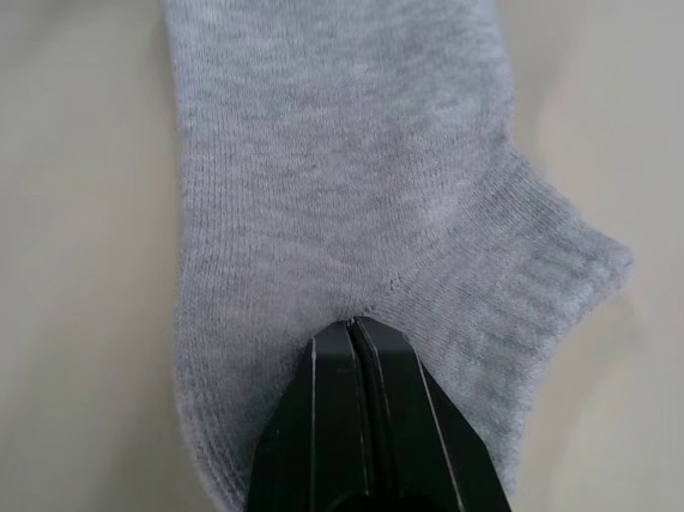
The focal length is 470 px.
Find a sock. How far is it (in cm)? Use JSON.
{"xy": [357, 182], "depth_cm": 10.4}
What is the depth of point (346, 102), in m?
0.110
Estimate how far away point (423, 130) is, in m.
0.106
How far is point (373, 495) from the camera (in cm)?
5.6
